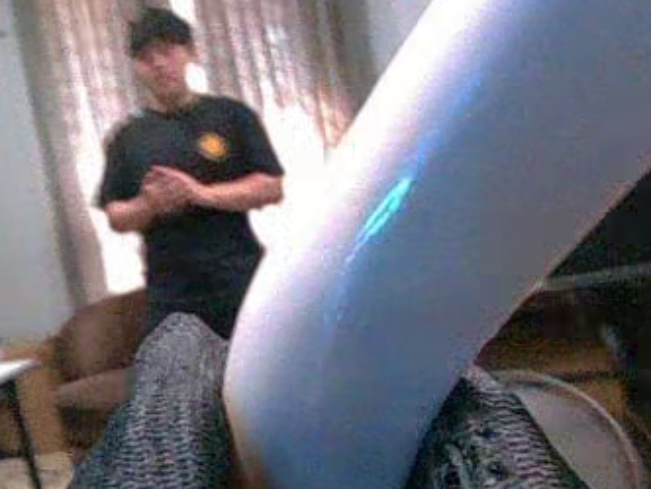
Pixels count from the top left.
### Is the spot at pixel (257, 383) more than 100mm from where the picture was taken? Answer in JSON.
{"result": false}

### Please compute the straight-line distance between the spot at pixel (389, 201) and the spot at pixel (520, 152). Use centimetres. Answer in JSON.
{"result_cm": 1.2}

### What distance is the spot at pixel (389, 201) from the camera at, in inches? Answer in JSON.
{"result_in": 2.8}

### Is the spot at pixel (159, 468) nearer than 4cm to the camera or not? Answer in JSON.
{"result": false}

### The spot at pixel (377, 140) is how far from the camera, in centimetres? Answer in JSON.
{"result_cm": 7.4}

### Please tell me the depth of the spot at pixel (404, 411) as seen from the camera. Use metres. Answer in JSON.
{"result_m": 0.073}

